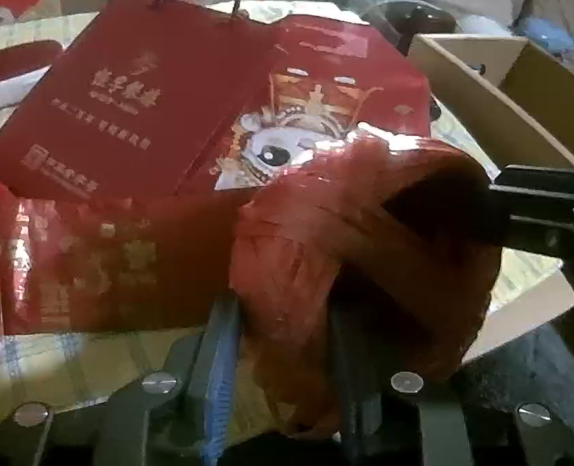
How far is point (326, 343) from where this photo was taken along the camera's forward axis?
118 millimetres

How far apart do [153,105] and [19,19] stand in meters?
0.59

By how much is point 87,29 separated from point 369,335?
281 mm

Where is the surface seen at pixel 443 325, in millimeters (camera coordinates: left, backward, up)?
(-49, -125, -30)

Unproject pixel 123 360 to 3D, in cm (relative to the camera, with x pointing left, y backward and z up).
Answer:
(7.1, -16.9, -5.7)

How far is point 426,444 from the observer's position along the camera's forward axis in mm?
67

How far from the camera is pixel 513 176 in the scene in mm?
131

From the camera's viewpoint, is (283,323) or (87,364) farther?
(87,364)

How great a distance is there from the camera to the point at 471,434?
0.232ft

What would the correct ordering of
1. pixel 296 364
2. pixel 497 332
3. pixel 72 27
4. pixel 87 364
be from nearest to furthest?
pixel 296 364
pixel 87 364
pixel 497 332
pixel 72 27

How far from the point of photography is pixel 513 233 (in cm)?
11.9

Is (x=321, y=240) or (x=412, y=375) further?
(x=321, y=240)

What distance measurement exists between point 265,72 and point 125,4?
0.426 ft

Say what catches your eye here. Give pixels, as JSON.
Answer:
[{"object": "crinkly red plastic-strip ring", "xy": [353, 261]}]

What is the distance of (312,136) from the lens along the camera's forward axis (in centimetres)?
25.4

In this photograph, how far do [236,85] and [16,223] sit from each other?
0.473 ft

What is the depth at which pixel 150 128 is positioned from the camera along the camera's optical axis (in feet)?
0.74

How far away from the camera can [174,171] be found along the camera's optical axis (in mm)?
215
